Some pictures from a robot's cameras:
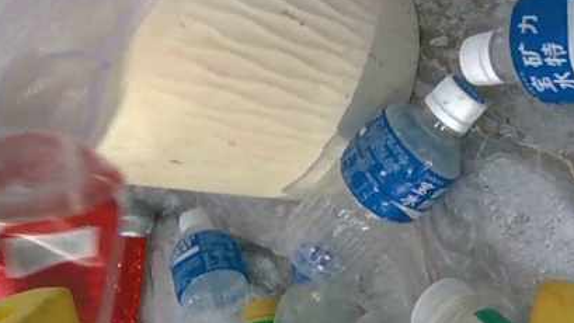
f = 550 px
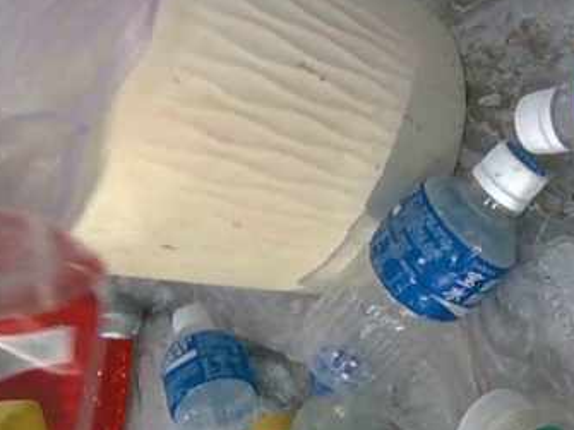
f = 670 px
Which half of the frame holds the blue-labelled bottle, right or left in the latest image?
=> right
